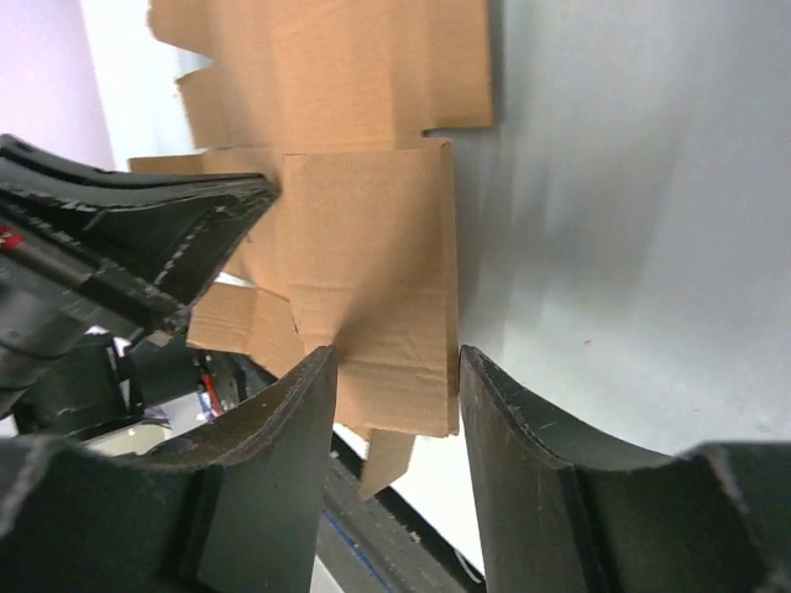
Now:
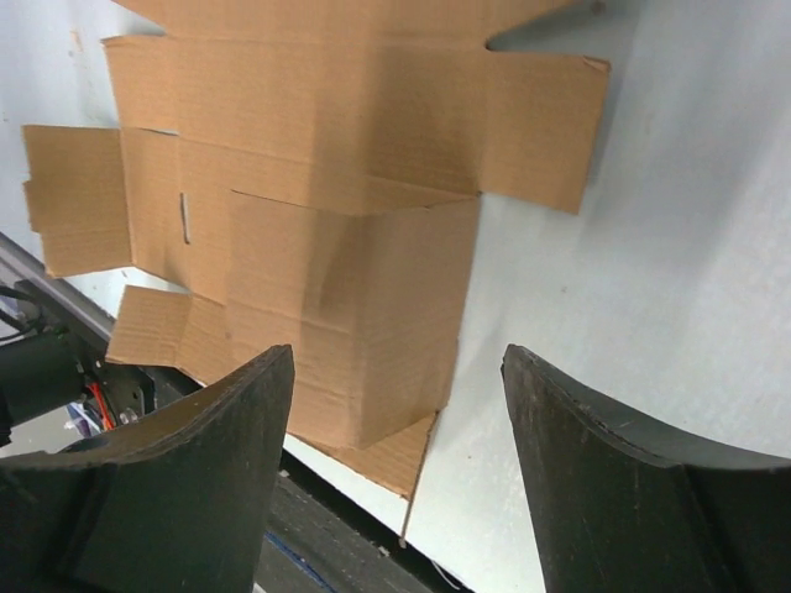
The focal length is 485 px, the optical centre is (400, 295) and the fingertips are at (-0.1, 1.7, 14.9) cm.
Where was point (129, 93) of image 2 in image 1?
[198, 119]
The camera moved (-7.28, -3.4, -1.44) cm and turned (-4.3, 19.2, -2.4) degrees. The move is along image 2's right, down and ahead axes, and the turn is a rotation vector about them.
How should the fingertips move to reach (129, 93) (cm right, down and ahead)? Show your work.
In image 1: (198, 119)
Lens distortion: small
Without the rotation = (198, 119) rotated by (4.3, -19.2, 2.4) degrees = (-36, 13)
Disparity in x = -36 − 129 = -165 px
Pixels from centre = -36 − 400 = -436 px
Depth = (focal length × move right − pixels from centre × move ahead) / disparity = (485 × (-7.28) − (-436) × (-1.44)) / (-165) = (-3530.8 − 627.84) / (-165) = -4158.64 / (-165) = 25.2 cm
Right of the camera ≈ -14.3 cm
Down from the camera ≈ -10.6 cm
Offset = (right, down, depth) − fingertips = (-14.3, -10.6, 25.2) − (-0.1, 1.7, 14.9) = (-14.2, -12.3, 10.3) cm
Would closing now pinch that exact spot? no
